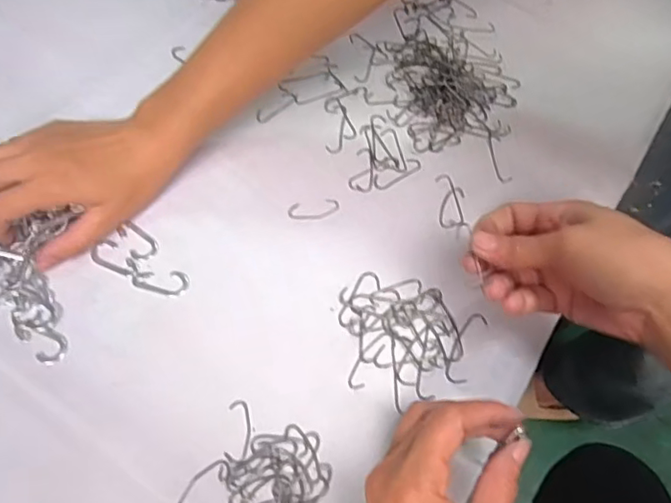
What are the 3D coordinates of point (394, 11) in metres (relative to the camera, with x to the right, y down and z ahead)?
(0.054, -0.218, 0.507)

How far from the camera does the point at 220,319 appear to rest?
36.9 centimetres

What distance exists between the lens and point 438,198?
418 millimetres

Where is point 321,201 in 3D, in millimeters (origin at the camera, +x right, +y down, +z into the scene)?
(-10, -37, 412)

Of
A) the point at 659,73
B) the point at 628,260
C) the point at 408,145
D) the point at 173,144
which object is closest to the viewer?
the point at 628,260

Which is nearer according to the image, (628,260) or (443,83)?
(628,260)

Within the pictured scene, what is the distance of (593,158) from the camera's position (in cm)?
44.0

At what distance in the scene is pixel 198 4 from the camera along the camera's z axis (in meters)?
0.494

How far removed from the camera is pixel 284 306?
375mm

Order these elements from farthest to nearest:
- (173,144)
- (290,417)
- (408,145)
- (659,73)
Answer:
1. (659,73)
2. (408,145)
3. (173,144)
4. (290,417)

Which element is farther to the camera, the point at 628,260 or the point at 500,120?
the point at 500,120

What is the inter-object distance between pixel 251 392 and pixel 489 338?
158mm

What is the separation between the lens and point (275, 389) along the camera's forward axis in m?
0.349

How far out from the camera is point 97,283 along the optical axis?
37.5 cm

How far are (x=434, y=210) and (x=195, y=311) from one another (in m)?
0.186

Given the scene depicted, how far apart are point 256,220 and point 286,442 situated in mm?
156

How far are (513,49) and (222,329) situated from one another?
35.1cm

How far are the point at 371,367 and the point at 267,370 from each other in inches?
2.59

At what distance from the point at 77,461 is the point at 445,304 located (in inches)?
9.73

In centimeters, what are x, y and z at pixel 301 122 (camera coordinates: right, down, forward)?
(-2.7, -10.2, 44.4)

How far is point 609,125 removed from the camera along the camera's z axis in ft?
1.500

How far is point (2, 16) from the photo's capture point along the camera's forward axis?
477 mm
